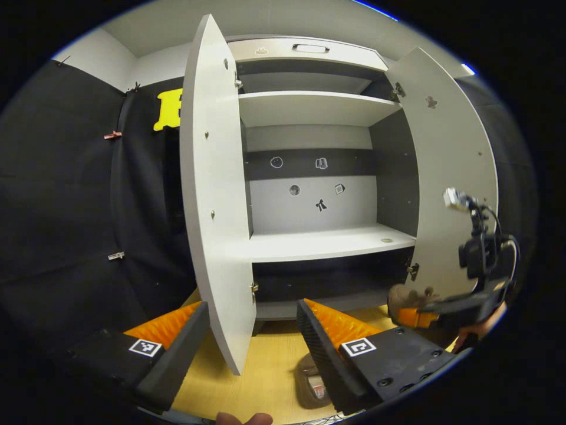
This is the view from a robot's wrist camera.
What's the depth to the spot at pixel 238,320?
Around 10.3 inches.
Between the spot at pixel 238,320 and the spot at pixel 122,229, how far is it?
Around 33.5 inches.
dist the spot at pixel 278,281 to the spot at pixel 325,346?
Around 23.4 inches.
